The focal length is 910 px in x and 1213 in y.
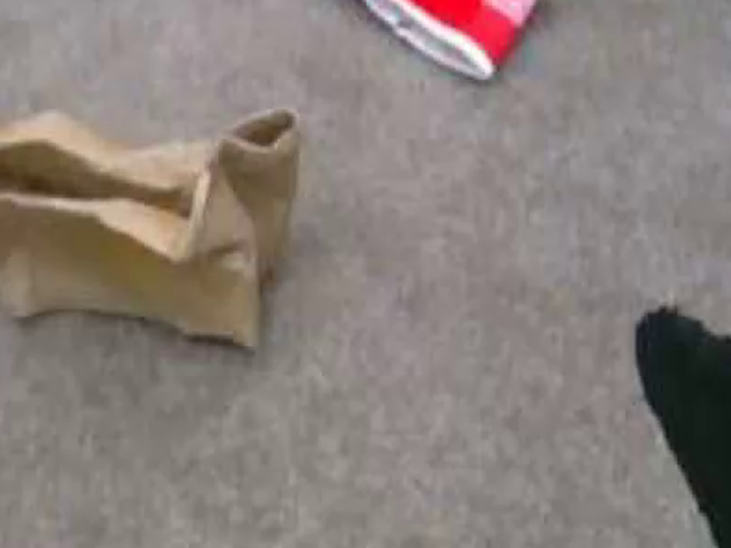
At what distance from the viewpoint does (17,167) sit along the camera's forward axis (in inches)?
16.34

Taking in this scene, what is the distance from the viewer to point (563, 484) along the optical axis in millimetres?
382

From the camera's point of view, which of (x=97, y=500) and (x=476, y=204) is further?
(x=476, y=204)

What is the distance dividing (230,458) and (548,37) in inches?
11.08

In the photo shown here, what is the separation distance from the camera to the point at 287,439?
394 mm

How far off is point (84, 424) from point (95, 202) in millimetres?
79

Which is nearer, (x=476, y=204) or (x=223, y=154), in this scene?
(x=223, y=154)

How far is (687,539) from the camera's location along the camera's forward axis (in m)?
0.368

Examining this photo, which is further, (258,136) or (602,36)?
(602,36)

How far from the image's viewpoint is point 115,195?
414mm

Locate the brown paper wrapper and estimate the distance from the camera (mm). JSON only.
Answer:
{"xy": [117, 221], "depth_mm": 372}

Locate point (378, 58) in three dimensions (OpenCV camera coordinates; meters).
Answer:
(0.005, -0.095, 0.550)

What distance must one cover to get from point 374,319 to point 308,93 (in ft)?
0.466

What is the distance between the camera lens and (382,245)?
18.17 inches

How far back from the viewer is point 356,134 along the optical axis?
51.1 centimetres

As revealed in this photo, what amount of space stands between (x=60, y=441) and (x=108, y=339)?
0.050 metres

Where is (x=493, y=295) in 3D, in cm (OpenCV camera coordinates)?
(5.7, 0.8, 44.1)

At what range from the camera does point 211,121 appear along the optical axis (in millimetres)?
521
